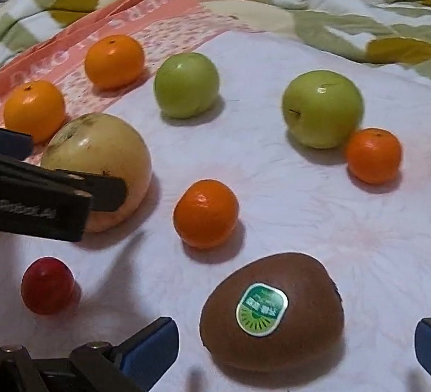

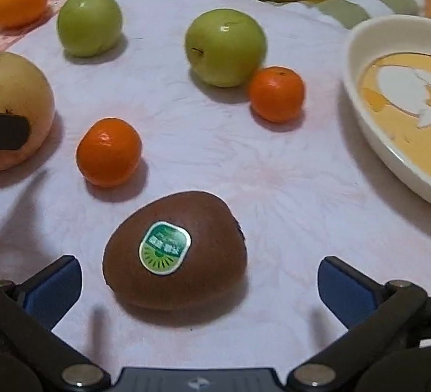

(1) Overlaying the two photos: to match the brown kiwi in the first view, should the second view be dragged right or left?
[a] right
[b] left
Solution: a
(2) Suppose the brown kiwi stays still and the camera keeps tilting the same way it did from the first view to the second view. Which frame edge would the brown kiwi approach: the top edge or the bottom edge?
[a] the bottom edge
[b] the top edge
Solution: b
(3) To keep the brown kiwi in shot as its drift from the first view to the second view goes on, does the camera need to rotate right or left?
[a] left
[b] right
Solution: a
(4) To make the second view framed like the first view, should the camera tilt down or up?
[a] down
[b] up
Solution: b
